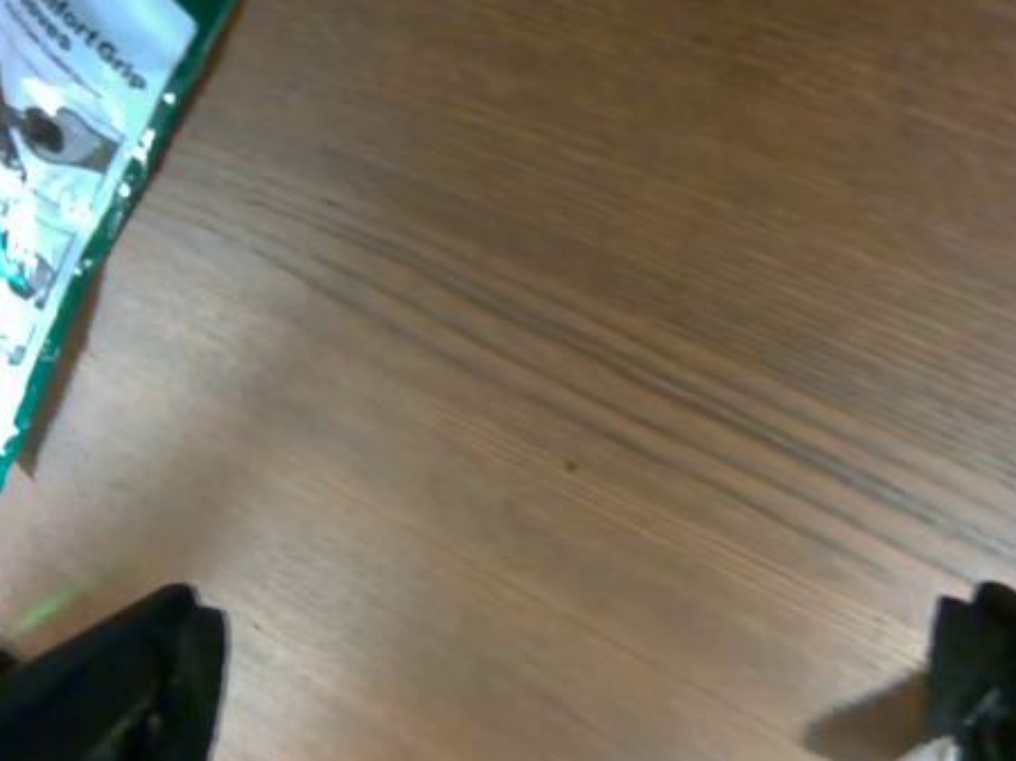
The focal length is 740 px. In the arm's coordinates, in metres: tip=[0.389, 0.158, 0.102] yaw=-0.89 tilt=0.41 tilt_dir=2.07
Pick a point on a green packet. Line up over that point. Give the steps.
Green packet: at (25, 64)
Going straight down, the gripper lands at: (704, 364)
Gap right in the image ~ -0.217 m
Gap up in the image ~ 0.074 m
Image right, in the arm's axes = (cos(yaw), sin(yaw)) = (cos(-0.89), sin(-0.89)) = (0.629, -0.777)
Image up, in the arm's axes = (-sin(yaw), cos(yaw)) = (0.777, 0.629)
Move = gap right * image right + gap up * image up = -0.217 * (0.629, -0.777) + 0.074 * (0.777, 0.629) = (-0.079, 0.215) m
Goal = tip + move = (0.389, 0.158) + (-0.079, 0.215) = (0.310, 0.373) m
Length of the move = sqrt((-0.079)**2 + 0.215**2) = 0.229 m
Lined up already (within 0.02 m)? 0.229 >= 0.02, so no
